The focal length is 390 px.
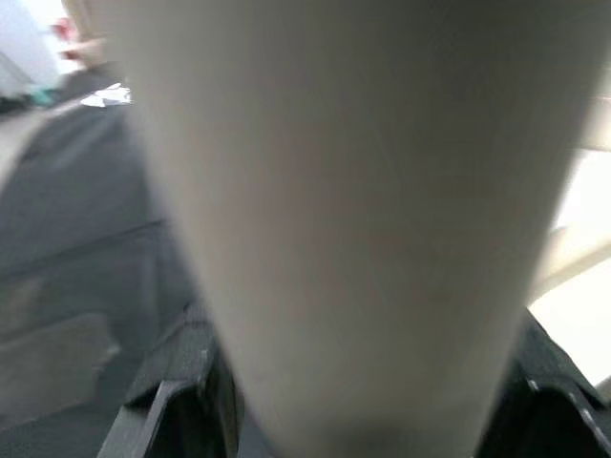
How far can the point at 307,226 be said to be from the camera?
50mm

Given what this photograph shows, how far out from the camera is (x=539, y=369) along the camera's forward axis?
61 mm

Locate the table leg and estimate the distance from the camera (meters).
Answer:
[353, 218], 0.048 meters

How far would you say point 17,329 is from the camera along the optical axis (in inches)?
8.93

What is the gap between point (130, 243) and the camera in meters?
0.271

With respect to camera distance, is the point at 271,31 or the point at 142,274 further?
the point at 142,274

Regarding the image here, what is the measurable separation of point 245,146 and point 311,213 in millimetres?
12

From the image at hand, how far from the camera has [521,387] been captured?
0.199 ft

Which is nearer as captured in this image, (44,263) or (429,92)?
(429,92)

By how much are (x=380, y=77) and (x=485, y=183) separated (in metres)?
0.017

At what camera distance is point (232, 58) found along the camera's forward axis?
0.140 ft

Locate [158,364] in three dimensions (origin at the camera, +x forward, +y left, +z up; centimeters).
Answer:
(6.4, 2.5, -2.3)

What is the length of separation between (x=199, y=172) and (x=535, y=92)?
41 millimetres

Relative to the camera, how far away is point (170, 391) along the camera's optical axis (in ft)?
0.192

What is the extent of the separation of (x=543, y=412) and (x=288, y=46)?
2.55 inches

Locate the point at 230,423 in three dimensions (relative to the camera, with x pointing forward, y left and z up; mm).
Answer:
(68, 14, -35)

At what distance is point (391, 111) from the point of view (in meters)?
0.042
